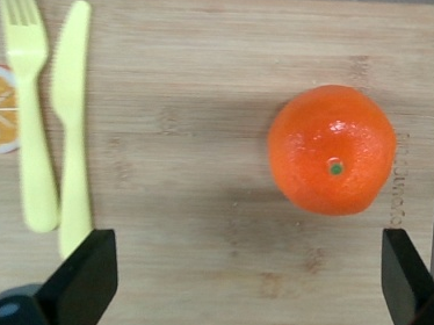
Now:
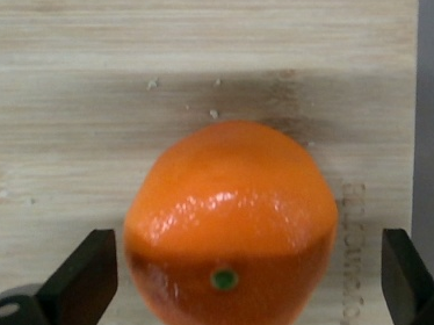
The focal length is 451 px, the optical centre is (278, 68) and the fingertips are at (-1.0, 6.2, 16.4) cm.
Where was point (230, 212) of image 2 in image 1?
[340, 132]
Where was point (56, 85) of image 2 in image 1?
[214, 59]
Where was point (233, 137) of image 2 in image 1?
[336, 92]
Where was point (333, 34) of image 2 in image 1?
[393, 34]
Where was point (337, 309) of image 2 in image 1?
[386, 218]
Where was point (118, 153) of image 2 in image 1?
[251, 106]
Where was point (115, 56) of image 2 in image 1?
[253, 42]
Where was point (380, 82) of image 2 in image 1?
[422, 67]
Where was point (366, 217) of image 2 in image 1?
[409, 156]
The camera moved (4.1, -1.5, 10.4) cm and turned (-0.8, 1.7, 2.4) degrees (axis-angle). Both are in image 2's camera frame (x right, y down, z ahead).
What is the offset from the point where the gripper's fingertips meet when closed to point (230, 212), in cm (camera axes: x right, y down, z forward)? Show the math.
In image 1: (340, 132)
Lens distortion: small
Without the rotation = (340, 132) rotated by (0.8, -1.7, -2.4) degrees = (329, 123)
Disparity in x = 329 − 230 = 99 px
Pixels from centre = 329 − 278 = 51 px
Depth = (focal length × move right − pixels from centre × move ahead) ÷ disparity = (451 × 4.1 − 51 × 10.4) ÷ 99 = (1849.1 − 530.4) ÷ 99 = 1318.7 ÷ 99 = 13.3 cm
Right of the camera = (x − centre x) × depth ÷ focal length = (230 − 278) × 13.3 ÷ 451 = -1.4 cm
Down from the camera = (y − centre y) × depth ÷ focal length = (212 − 68) × 13.3 ÷ 451 = 4.2 cm
Offset = (right, down, depth) − fingertips = (-1.4, 4.2, 13.3) − (-1.0, 6.2, 16.4) = (-0.4, -2.0, -3.1) cm
Would closing now pinch that exact spot? no
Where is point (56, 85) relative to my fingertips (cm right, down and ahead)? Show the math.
In image 1: (214, 59)
Lens distortion: small
Without the rotation = (214, 59) rotated by (0.8, -1.7, -2.4) degrees = (200, 56)
Disparity in x = 200 − 56 = 144 px
Pixels from centre = 200 − 278 = -78 px
Depth = (focal length × move right − pixels from centre × move ahead) ÷ disparity = (451 × 4.1 − (-78) × 10.4) ÷ 144 = (1849.1 − (-811.2)) ÷ 144 = 2660.3 ÷ 144 = 18.5 cm
Right of the camera = (x − centre x) × depth ÷ focal length = (56 − 278) × 18.5 ÷ 451 = -9.1 cm
Down from the camera = (y − centre y) × depth ÷ focal length = (85 − 68) × 18.5 ÷ 451 = 0.7 cm
Offset = (right, down, depth) − fingertips = (-9.1, 0.7, 18.5) − (-1.0, 6.2, 16.4) = (-8.1, -5.5, 2.1) cm
Would closing now pinch that exact spot? no
